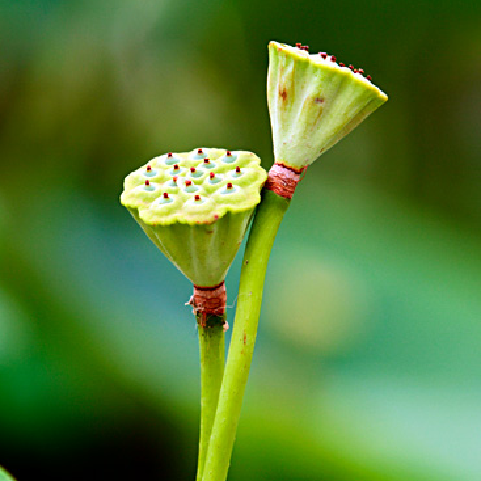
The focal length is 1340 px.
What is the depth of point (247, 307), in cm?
64.2
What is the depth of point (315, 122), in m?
0.66
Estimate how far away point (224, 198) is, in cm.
64.5
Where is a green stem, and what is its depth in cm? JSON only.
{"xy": [209, 382], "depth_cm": 67.2}
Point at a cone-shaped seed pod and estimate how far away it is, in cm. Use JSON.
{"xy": [197, 210], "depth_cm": 63.5}
